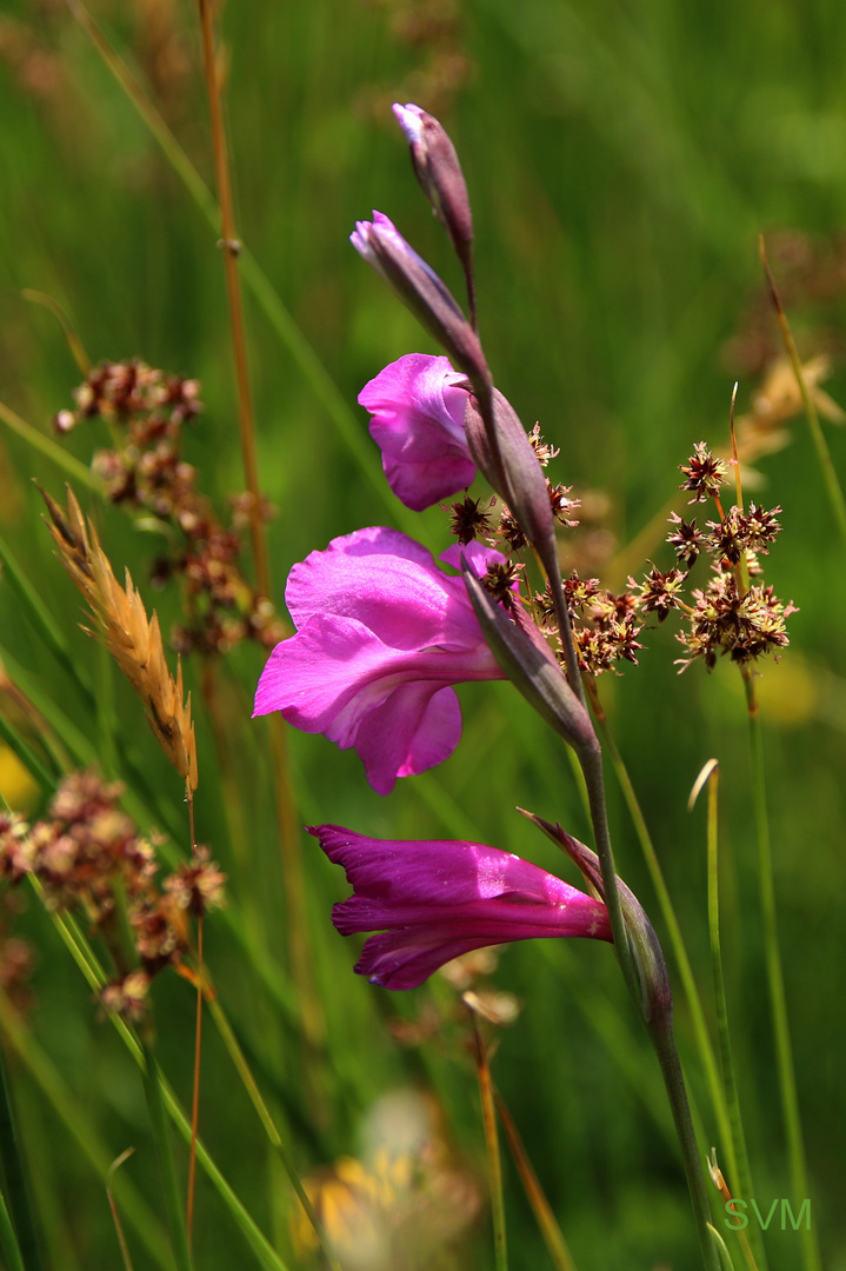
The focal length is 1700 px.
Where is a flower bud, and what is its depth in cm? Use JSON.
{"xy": [421, 295], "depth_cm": 21.1}
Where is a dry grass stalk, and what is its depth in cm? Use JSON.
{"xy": [127, 636], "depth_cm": 23.6}
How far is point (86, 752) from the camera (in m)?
0.351
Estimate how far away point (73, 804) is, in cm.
21.4
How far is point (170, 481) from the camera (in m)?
0.339
